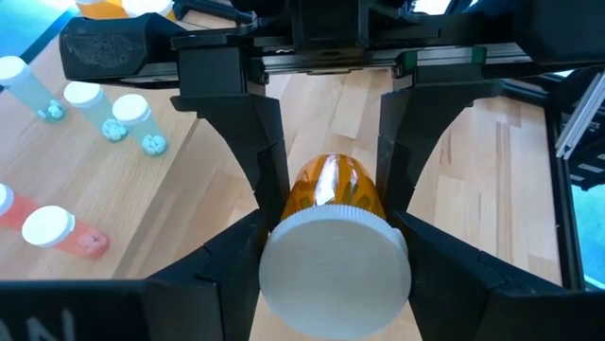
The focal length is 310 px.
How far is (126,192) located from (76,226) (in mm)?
77

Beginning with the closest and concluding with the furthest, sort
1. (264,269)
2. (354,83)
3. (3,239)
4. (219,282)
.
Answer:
(219,282) < (264,269) < (3,239) < (354,83)

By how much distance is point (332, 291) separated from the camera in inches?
3.58

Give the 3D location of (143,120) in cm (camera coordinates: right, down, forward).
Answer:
(-13.8, -4.5, 26.0)

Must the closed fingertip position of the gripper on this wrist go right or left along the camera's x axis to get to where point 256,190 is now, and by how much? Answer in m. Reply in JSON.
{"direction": "left", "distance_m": 0.031}

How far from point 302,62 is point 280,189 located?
0.055 metres

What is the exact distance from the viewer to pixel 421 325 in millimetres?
87

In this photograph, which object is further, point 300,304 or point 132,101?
point 132,101

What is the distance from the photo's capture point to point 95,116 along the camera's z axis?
28.2cm

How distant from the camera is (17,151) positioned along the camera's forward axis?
296mm

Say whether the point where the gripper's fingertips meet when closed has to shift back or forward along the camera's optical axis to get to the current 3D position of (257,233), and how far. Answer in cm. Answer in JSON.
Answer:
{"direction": "back", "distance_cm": 2.1}

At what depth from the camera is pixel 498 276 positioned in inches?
2.45

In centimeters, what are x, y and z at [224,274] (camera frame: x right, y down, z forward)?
(-1.7, 2.1, 6.5)

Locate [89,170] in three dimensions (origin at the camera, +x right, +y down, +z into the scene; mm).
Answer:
(-210, -2, 295)

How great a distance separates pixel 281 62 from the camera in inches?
5.10

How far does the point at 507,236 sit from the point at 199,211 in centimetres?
45.5

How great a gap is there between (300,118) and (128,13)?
0.928 ft

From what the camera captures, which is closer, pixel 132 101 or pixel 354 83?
pixel 132 101

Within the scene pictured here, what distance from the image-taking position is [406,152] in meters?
0.123

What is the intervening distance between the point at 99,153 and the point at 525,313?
35.4 centimetres

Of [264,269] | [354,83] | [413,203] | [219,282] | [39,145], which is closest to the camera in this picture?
[219,282]

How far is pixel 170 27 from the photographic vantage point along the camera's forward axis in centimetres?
11.6

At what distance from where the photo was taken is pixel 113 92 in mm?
344

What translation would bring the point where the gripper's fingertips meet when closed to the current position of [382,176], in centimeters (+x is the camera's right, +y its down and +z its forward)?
(2.4, -1.8, 2.4)

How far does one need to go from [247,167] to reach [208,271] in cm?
6.9

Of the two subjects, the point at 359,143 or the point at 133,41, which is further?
the point at 359,143

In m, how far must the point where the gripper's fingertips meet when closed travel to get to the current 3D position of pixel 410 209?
0.385
